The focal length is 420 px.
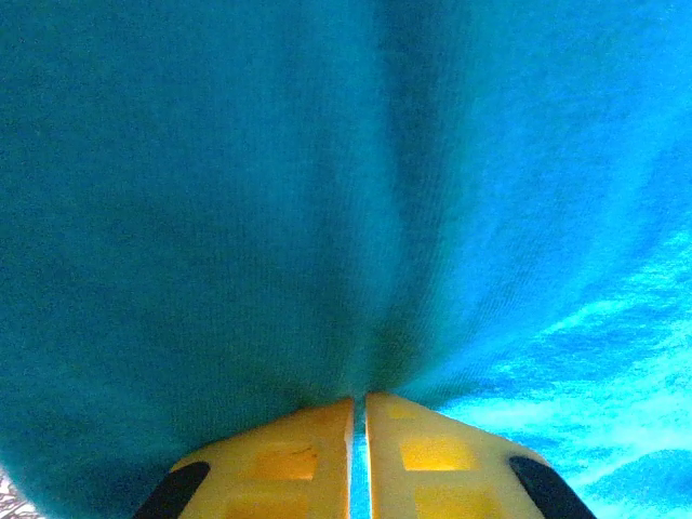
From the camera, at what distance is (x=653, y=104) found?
6.9cm

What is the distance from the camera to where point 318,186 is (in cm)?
6.4

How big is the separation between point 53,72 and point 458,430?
7.8 cm

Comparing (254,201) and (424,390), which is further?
(424,390)

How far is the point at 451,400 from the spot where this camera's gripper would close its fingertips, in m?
0.02

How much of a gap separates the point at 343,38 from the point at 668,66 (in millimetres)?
52

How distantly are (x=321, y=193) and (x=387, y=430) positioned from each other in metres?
0.04

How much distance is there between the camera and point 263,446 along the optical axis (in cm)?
7.0

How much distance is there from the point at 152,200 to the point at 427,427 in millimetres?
58

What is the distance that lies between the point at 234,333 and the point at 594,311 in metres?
0.07

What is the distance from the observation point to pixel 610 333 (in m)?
0.09

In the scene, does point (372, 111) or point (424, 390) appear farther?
point (424, 390)

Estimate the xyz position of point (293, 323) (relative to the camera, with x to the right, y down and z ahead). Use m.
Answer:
(-0.010, 0.011, 0.074)

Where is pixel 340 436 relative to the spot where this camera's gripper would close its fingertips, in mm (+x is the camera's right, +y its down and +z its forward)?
(-3, -5, -23)

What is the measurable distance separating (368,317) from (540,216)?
36mm

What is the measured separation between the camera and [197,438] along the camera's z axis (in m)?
0.08

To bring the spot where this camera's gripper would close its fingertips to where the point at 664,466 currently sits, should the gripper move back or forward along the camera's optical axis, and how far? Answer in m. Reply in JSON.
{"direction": "forward", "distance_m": 0.022}

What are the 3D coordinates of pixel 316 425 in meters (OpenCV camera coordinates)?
(-0.006, 0.030, 0.075)

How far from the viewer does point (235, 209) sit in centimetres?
6.2

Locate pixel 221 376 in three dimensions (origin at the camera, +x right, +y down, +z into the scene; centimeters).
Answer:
(-2.3, 2.1, 7.4)

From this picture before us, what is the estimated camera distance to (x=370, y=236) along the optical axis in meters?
0.07

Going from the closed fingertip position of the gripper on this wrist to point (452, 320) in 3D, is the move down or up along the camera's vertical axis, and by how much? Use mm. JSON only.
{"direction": "up", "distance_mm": 23}

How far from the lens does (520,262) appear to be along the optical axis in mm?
79

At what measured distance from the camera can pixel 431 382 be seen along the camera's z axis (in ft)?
0.29
